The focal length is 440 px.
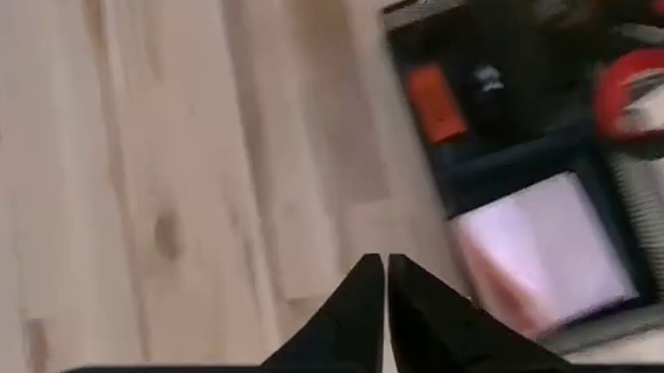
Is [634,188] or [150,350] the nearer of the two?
[634,188]

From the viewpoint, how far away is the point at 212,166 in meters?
0.297

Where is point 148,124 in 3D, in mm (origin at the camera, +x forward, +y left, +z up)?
(308, 126, 42)

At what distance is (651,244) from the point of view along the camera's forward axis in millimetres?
242

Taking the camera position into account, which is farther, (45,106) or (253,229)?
(45,106)

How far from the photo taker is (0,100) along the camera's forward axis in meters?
0.330

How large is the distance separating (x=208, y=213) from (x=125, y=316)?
8.8 cm

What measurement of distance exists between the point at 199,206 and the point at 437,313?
0.247 meters

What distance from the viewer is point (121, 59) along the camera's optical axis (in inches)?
12.52

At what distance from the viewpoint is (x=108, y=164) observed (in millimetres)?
310

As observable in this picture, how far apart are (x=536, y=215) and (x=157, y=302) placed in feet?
0.798

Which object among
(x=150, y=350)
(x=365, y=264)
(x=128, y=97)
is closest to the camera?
(x=365, y=264)

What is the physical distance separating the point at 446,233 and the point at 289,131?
0.393 ft

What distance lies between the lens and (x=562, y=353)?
246 millimetres

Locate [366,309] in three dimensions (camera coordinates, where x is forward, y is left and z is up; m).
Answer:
(0.074, -0.006, -0.021)

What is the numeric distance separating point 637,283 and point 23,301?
15.43 inches

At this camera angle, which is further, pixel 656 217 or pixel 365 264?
pixel 656 217

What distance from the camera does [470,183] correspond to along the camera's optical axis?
0.857 feet

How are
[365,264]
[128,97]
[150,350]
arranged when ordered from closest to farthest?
[365,264] < [150,350] < [128,97]

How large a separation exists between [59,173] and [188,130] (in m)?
0.100

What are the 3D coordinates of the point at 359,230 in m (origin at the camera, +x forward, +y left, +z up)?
(0.275, -0.018, -0.028)

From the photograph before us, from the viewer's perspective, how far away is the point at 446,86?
269 millimetres

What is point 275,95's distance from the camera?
29.5cm
